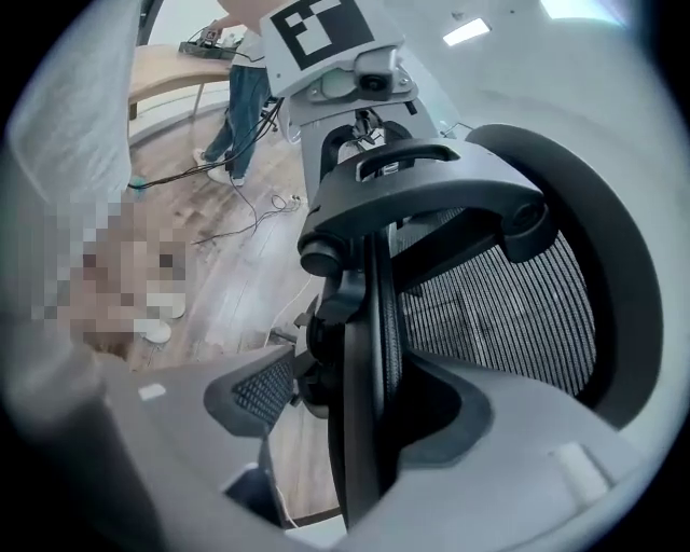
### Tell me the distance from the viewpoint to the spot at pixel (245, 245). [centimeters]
97 cm

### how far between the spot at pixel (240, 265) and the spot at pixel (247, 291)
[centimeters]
17 cm

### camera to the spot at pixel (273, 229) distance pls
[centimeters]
116 cm

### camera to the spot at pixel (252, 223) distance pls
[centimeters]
106 cm

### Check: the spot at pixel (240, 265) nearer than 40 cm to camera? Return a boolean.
false

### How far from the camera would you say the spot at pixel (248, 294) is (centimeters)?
87 cm

